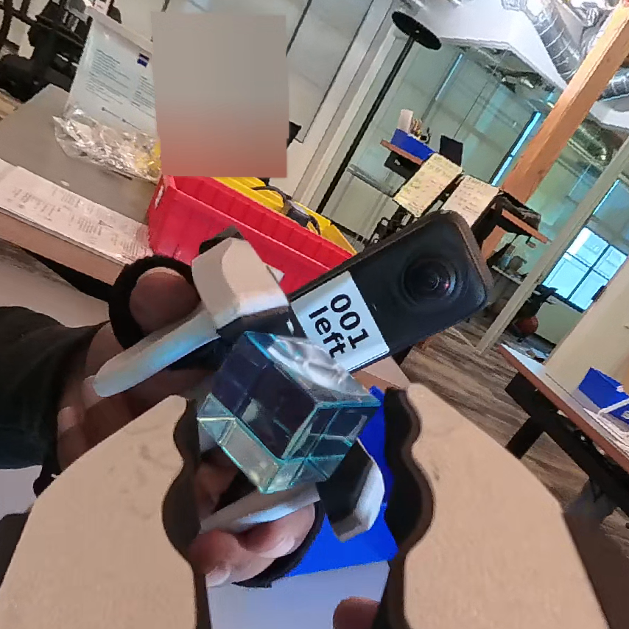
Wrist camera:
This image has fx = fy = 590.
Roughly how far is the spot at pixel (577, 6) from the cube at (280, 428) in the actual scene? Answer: approx. 223.6 in
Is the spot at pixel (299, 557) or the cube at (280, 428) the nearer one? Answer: the cube at (280, 428)
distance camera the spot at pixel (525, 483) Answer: approx. 3.7 in
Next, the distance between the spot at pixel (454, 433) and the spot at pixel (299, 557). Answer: approx. 3.6 in
